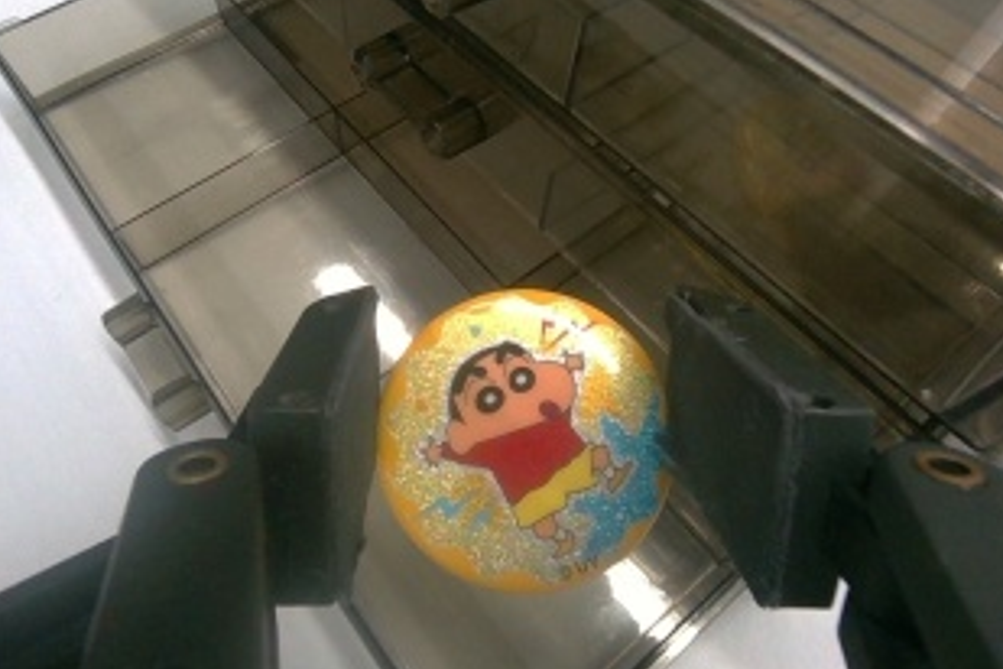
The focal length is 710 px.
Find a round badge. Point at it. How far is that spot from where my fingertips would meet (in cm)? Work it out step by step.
Where the fingertips would meet: pixel (518, 345), depth: about 11.2 cm
Round badge: pixel (524, 479), depth: about 8.6 cm
Ahead = object depth - fingertip depth = 8.6 - 11.2 = -2.6 cm
Right of the fingertips: about -0.1 cm
Down from the fingertips: about 1.5 cm
Distance = sqrt(ahead^2 + right^2 + down^2) = sqrt((-2.6)^2 + (-0.1)^2 + 1.5^2) = 3.0 cm
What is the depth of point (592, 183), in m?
0.13
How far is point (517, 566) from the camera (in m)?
0.09
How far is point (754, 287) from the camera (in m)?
0.11
